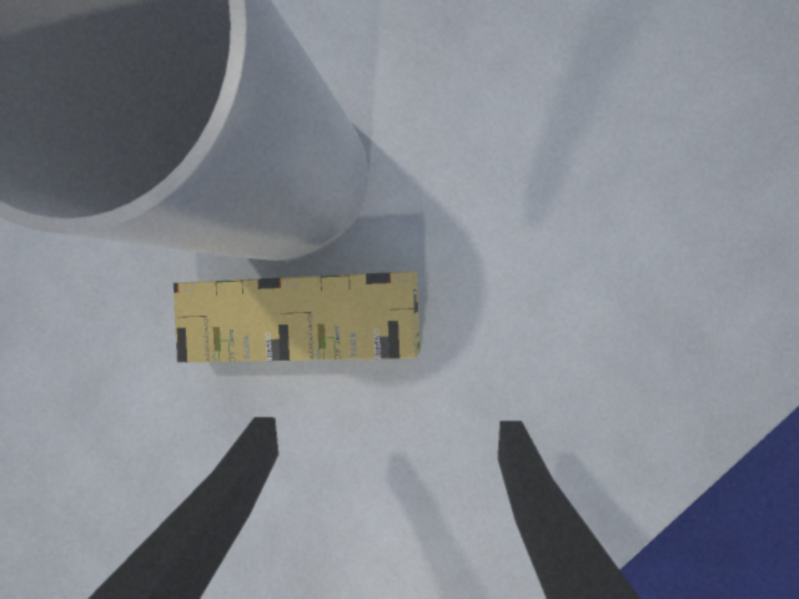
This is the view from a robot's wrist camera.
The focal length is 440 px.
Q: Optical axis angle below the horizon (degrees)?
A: 81
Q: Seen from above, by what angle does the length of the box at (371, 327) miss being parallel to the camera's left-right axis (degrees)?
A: 2
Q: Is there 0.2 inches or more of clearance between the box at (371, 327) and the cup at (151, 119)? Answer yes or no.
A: yes
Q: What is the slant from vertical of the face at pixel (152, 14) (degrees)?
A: 0
